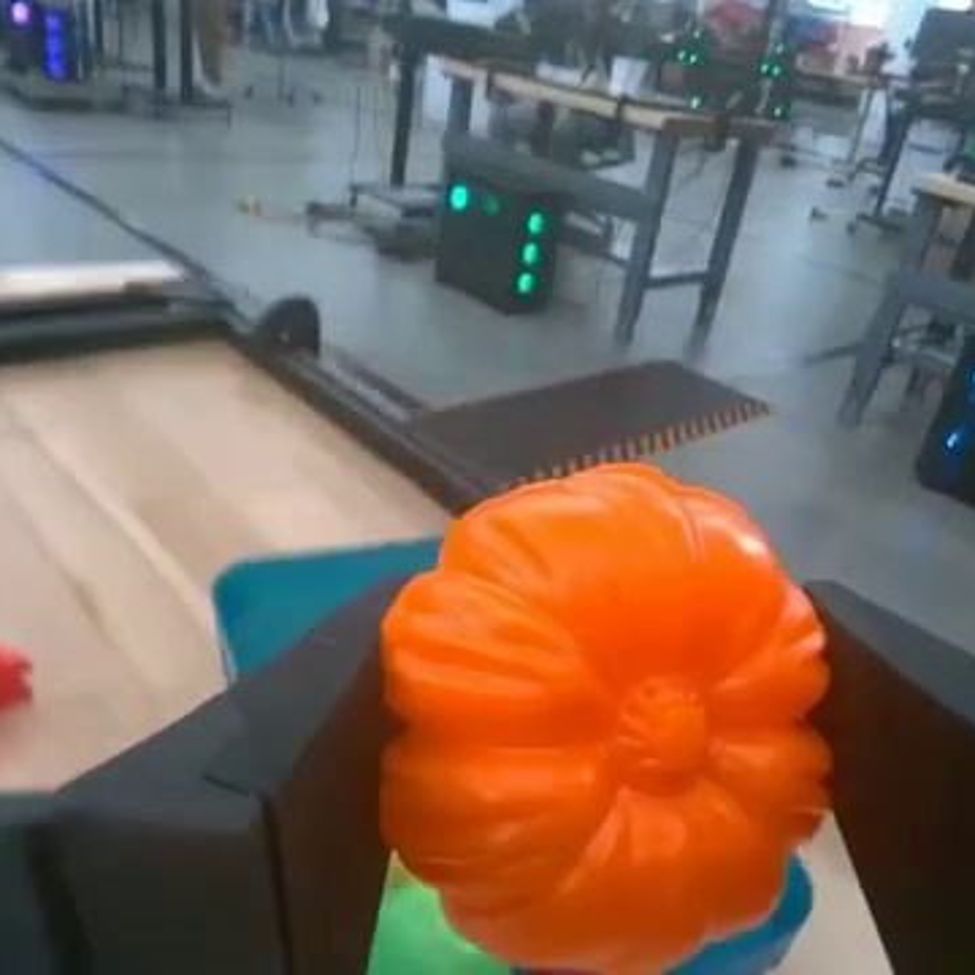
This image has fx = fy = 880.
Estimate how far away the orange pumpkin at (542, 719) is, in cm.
8.9
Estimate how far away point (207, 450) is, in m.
0.516
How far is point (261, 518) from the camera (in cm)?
46.1
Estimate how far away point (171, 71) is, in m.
5.010
